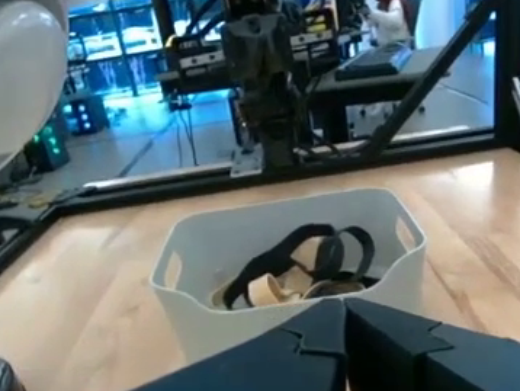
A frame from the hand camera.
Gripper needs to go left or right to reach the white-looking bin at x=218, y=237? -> To center on the white-looking bin, the arm must translate left.
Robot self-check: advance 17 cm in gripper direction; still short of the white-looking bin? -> yes
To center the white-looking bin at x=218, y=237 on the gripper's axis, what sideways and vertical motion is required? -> The in-plane displacement from the gripper axis to the white-looking bin at x=218, y=237 amounts to 8.1 cm to the left and 9.8 cm down.
